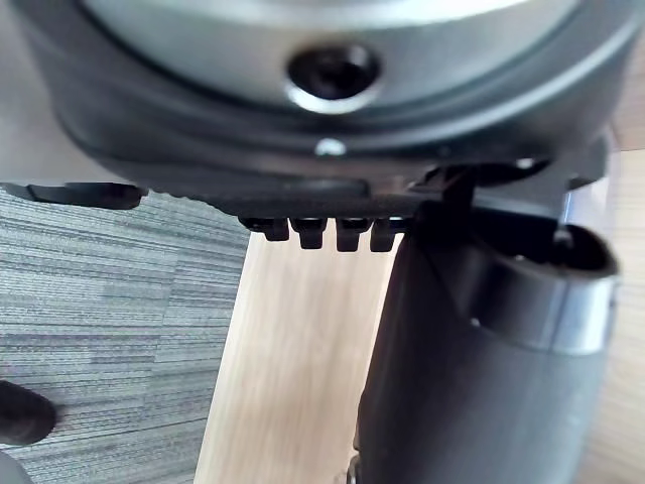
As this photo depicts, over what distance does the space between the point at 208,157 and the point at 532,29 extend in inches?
2.03

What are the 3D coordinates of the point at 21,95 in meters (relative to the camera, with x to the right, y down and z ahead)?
(-0.047, -0.025, 0.044)

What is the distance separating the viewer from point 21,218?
0.394 m

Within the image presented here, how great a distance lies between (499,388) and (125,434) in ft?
2.155

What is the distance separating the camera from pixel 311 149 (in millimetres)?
50

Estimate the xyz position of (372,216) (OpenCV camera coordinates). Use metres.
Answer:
(0.010, -0.012, 0.086)

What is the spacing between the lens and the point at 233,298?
60.3 centimetres

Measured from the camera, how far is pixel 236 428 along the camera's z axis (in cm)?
57.3

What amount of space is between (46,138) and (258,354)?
22.88 inches

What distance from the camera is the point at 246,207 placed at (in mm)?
83

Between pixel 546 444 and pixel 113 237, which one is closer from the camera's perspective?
pixel 546 444

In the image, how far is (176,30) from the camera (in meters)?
0.039

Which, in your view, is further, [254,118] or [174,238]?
[174,238]

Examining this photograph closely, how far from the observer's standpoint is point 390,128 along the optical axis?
0.159 feet

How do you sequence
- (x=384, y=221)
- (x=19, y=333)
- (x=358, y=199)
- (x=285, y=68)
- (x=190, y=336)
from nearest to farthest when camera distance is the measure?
(x=285, y=68), (x=358, y=199), (x=384, y=221), (x=19, y=333), (x=190, y=336)

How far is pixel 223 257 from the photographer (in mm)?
579

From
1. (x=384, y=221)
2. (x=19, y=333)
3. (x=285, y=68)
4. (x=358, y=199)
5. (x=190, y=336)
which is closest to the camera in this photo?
(x=285, y=68)

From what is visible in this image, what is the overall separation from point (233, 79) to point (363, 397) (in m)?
0.063

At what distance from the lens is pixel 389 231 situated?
13.5cm

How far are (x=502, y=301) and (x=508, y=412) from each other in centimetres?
1.6

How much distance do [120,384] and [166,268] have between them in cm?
20.0

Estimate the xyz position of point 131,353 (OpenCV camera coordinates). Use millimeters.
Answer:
(-337, 155, 499)

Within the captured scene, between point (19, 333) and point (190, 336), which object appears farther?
point (190, 336)
